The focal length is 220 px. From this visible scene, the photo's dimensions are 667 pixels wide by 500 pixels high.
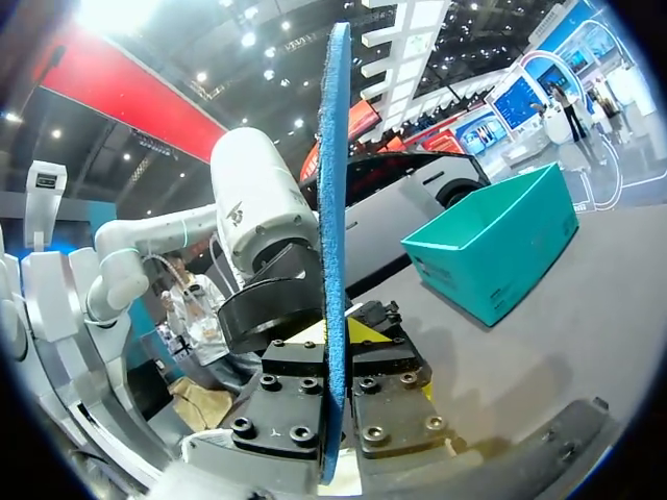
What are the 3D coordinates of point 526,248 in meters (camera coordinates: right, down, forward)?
(0.287, 0.013, 0.246)

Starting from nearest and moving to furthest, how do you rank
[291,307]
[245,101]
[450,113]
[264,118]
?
[291,307] < [245,101] < [264,118] < [450,113]

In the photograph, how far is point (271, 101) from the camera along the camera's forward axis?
494.4 centimetres

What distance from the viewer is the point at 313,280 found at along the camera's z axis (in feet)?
0.520

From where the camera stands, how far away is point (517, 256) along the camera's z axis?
24.8cm

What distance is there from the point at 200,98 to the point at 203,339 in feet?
17.620

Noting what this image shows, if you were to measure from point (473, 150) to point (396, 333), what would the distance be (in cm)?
755.7

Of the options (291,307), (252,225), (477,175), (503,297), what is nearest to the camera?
(291,307)

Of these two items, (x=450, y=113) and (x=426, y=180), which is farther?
(x=450, y=113)

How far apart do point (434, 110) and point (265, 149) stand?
823.3cm

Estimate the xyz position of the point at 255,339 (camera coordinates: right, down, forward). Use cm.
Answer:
(-4.9, 5.9, 11.5)

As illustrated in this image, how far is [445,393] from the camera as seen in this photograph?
20.2 cm

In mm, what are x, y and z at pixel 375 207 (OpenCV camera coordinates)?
(435, -376, 2545)

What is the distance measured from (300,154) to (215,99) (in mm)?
3144

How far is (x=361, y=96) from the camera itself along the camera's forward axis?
596.9 cm

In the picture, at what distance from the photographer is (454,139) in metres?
5.865

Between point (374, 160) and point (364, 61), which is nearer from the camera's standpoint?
point (374, 160)

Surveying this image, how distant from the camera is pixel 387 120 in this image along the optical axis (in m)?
6.349

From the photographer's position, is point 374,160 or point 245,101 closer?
point 374,160

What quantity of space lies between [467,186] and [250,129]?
284.1 cm

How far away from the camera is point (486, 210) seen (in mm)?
563

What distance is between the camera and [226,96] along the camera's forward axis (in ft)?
13.515
